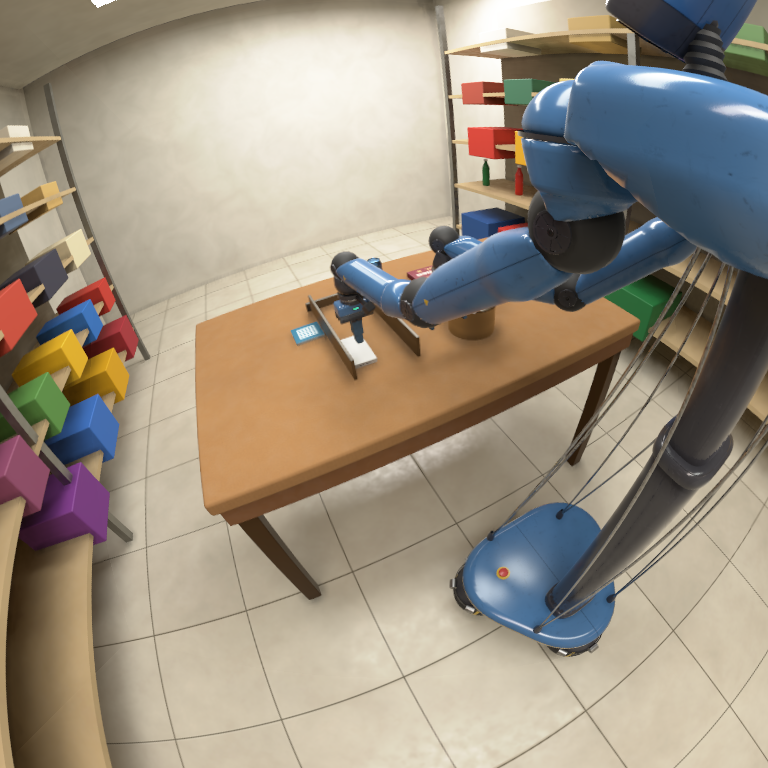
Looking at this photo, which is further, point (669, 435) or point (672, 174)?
point (669, 435)

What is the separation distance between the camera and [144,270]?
11.858ft

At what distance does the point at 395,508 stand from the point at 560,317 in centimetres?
108.6

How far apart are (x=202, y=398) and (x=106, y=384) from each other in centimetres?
152.6

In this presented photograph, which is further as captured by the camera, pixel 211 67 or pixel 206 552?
pixel 211 67

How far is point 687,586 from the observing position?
1.079 metres

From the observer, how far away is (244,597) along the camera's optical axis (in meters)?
1.361

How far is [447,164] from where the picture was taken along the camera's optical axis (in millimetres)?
4408

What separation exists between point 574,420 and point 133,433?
286.0 cm

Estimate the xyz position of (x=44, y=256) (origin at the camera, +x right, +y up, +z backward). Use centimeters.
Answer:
(-192.0, 72.1, -140.6)

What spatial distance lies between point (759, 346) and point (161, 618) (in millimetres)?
2088

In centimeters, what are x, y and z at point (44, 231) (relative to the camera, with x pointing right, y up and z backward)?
(-336.4, 151.1, -239.2)

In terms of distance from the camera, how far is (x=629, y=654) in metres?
0.956

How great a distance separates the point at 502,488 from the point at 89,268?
183.50 inches

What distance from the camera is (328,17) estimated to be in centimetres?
269.6

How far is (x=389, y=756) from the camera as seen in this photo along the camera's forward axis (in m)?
0.836

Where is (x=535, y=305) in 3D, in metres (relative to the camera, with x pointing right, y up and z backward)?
(0.545, 0.282, -1.250)

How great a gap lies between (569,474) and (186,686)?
78.91 inches

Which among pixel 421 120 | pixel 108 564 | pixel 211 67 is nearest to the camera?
pixel 108 564

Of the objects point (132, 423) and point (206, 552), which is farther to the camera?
point (132, 423)

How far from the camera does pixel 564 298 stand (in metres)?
0.720

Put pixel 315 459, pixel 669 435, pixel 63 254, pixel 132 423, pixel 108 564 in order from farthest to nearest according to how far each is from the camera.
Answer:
1. pixel 132 423
2. pixel 63 254
3. pixel 108 564
4. pixel 315 459
5. pixel 669 435

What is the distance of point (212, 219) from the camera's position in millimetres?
3668
